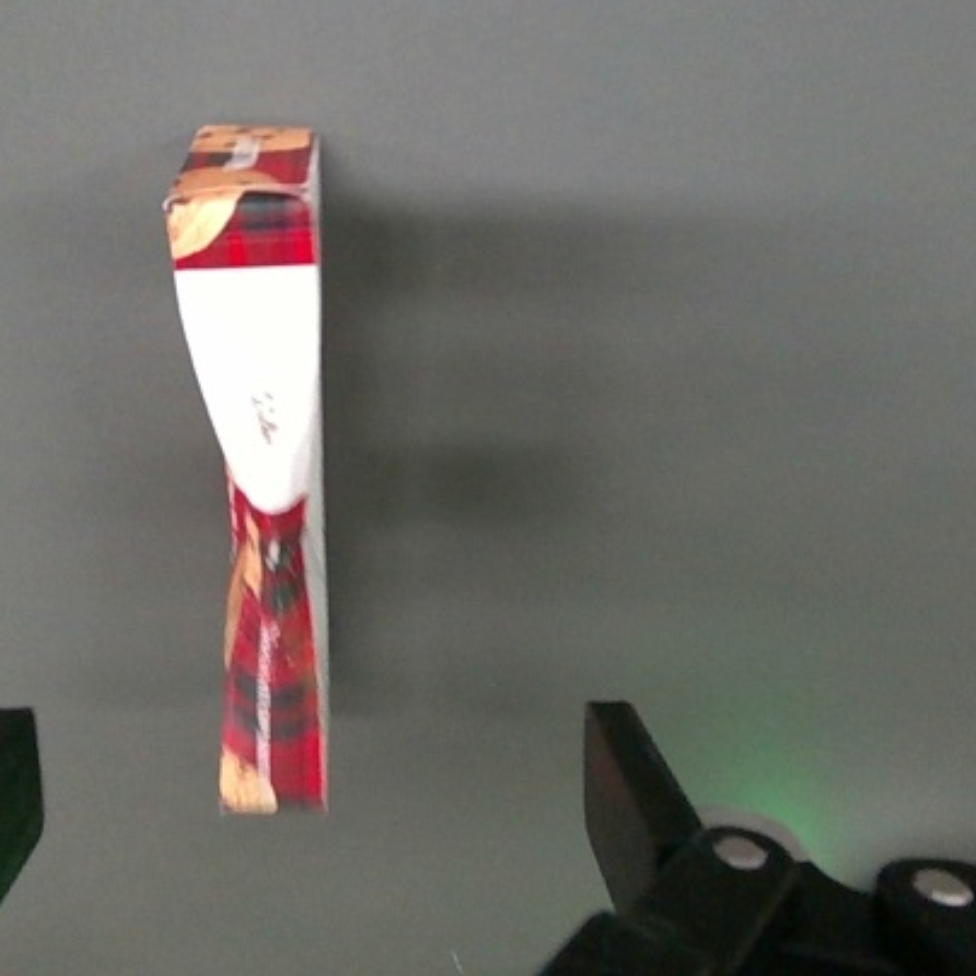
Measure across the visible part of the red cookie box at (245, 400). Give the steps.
Actual size ≈ 24.3 cm
Edge pixels: (241, 126), (253, 812)
Size in pixels = sqrt((253 - 241)^2 + (812 - 126)^2) = 686 px
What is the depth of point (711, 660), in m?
0.427
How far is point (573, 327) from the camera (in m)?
0.353
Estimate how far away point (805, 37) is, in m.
0.305
